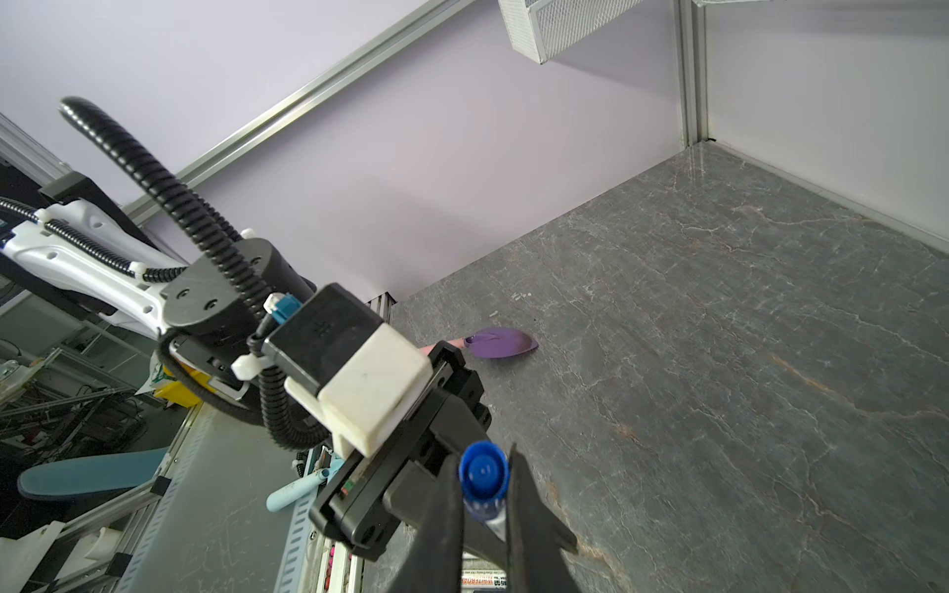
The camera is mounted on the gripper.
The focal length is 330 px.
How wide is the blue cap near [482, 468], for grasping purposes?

The blue cap near [482, 468]: about 12 mm.

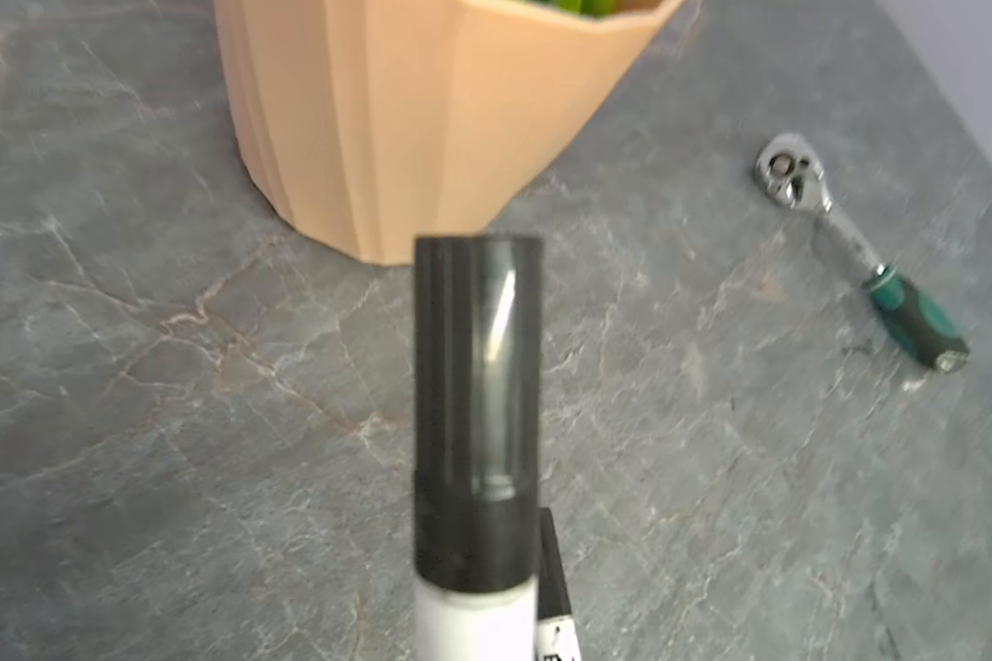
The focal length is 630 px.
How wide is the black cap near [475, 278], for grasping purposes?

The black cap near [475, 278]: about 13 mm.

